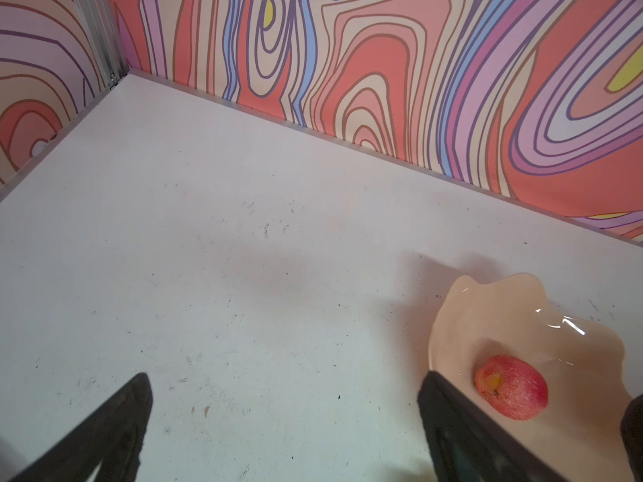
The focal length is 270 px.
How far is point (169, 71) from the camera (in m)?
0.494
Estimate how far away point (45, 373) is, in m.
0.247
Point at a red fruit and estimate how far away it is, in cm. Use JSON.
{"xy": [510, 384], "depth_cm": 26.5}
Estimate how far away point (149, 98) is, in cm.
44.6
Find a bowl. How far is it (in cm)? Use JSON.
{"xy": [494, 318], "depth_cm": 32.5}
